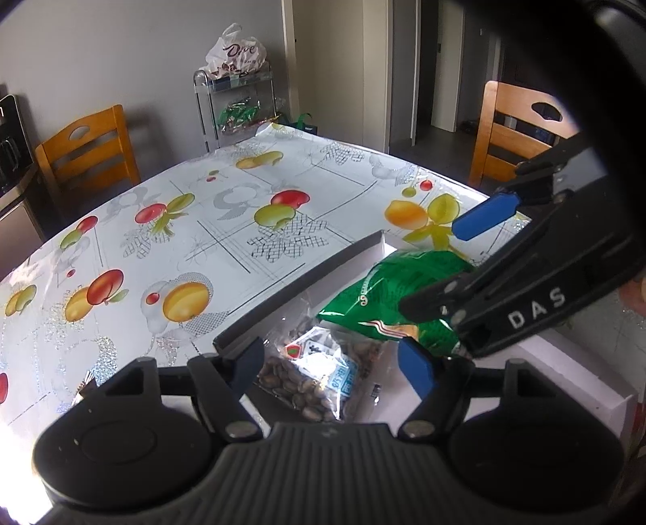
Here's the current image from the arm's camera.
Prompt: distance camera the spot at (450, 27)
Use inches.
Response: 83.7 in

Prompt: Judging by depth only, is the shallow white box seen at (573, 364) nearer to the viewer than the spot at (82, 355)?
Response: yes

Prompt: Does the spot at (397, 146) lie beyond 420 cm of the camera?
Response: no

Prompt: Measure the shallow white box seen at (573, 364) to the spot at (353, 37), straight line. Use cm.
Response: 234.6 cm

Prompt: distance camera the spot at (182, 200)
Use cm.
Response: 43.7 cm

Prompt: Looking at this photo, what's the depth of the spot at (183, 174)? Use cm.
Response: 50.8 cm

